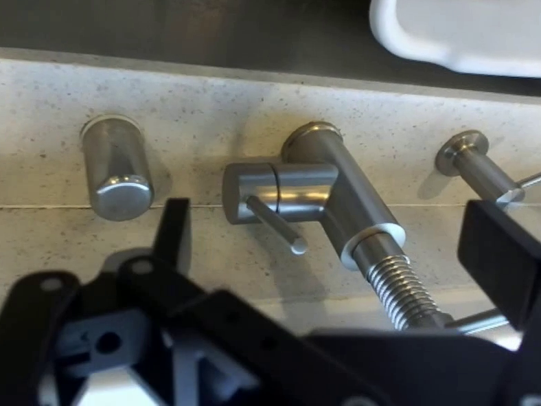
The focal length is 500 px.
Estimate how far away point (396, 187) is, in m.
0.488
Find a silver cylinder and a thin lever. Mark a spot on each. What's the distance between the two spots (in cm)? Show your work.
Silver cylinder: pixel (117, 170), depth ≈ 32.5 cm
Thin lever: pixel (267, 216), depth ≈ 31.4 cm
Difference in the image plane ≈ 10.0 cm
Depth difference = 32.5 - 31.4 = 1.1 cm
Straight-line distance = √(difference in the image plane² + depth difference²) = √(10.0² + 1.1²) = 10.1 cm
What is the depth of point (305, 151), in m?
0.400
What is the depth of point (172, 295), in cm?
10.3
